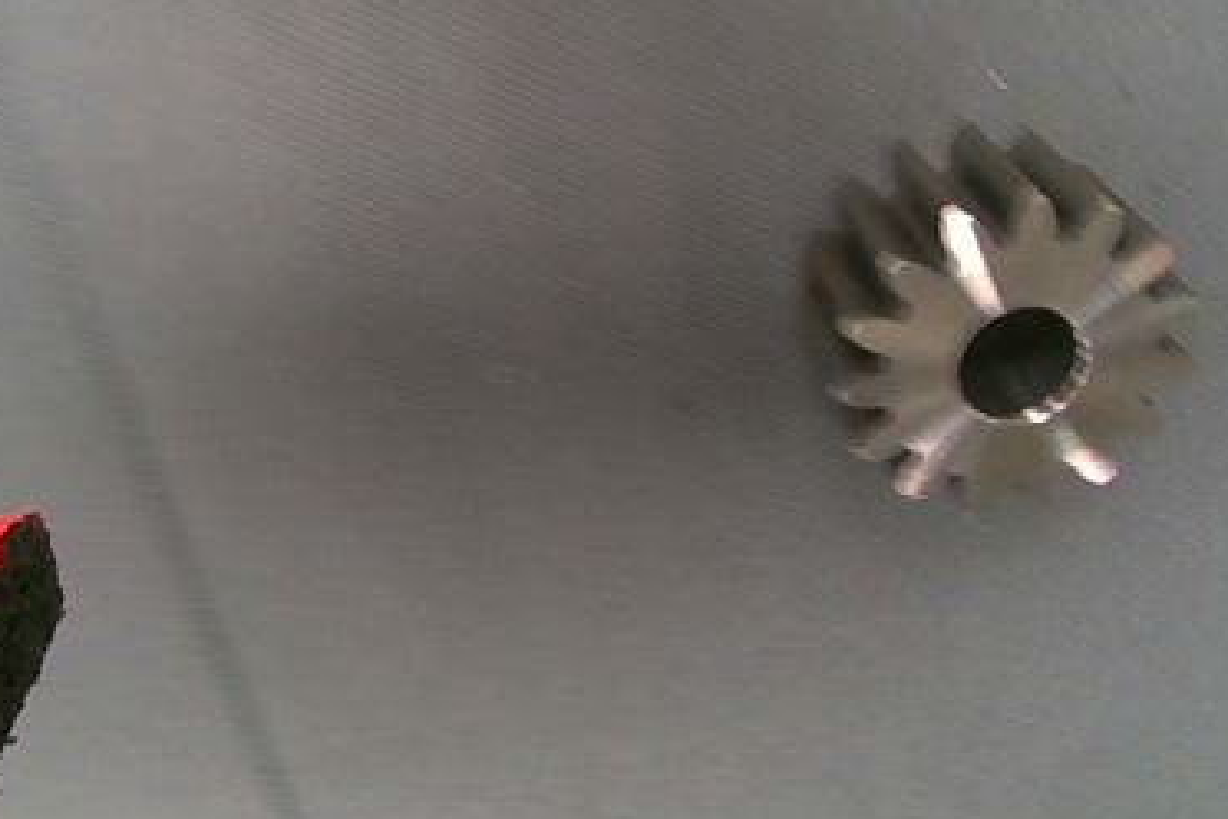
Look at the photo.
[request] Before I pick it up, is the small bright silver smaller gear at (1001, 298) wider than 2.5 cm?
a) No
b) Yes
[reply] b) Yes
